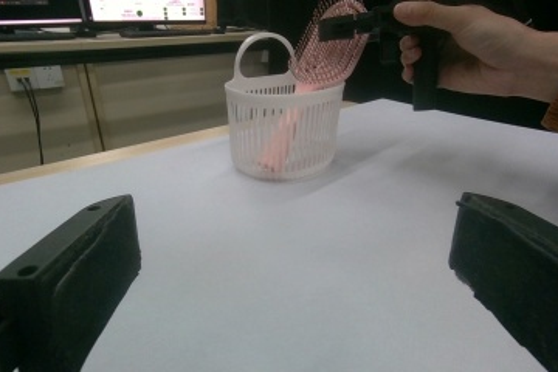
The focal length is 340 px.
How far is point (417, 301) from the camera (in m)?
0.213
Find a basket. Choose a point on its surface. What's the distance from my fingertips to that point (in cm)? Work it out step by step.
Where the fingertips would meet: at (290, 208), depth ≈ 11.4 cm
Basket: at (281, 120), depth ≈ 32.4 cm
Ahead = object depth − fingertip depth = 32.4 − 11.4 = 21.0 cm
Right of the fingertips ≈ 1.0 cm
Down from the fingertips ≈ -7.1 cm
Straight-line distance = √(ahead² + right² + down²) = √(21.0² + 1.0² + (-7.1)²) = 22.2 cm
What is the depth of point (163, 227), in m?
0.285
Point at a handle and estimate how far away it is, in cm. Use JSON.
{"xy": [264, 34], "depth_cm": 36.2}
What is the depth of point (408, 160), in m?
0.410
